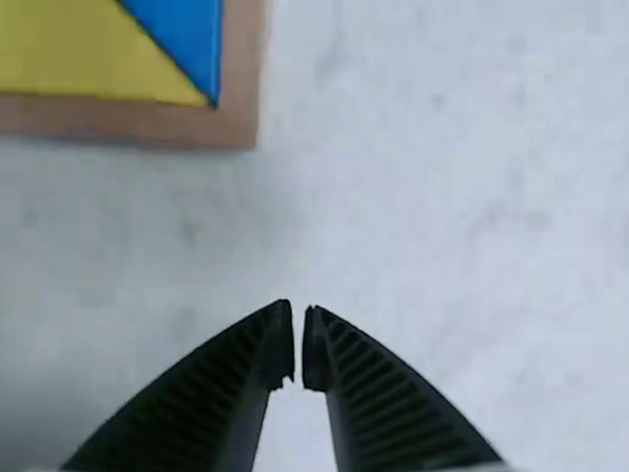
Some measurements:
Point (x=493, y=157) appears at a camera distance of 0.150 m.
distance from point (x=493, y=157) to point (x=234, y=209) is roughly 0.072 m
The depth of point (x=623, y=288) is 0.153 m.
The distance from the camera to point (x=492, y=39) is 0.147 m.
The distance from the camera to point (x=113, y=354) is 0.152 m.
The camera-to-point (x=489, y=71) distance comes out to 0.148 m.
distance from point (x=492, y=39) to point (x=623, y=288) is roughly 0.078 m
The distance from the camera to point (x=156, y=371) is 0.152 m.
